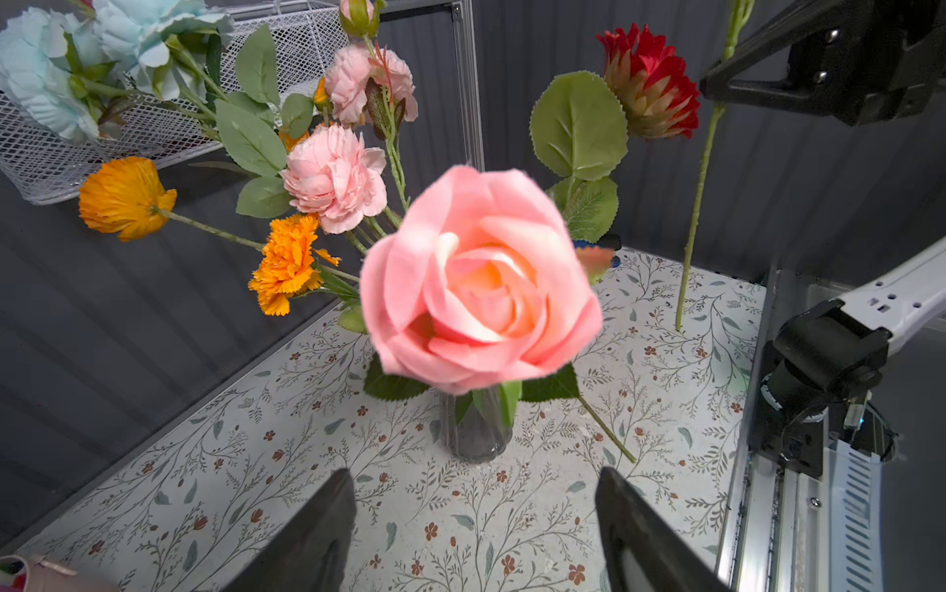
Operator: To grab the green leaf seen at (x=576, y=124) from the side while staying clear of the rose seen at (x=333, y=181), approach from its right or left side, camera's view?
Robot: right
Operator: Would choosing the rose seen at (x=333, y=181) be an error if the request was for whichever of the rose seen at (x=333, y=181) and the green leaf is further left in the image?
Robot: no
